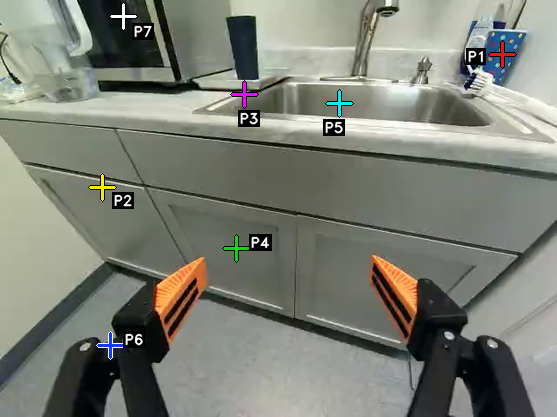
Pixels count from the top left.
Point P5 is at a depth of 0.735 m.
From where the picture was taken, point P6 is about 0.102 m away.
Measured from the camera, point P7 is 0.508 m away.
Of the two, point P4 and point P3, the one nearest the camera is point P3.
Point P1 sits 0.524 m from the camera.
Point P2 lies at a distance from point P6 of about 0.767 m.
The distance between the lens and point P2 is 0.659 m.
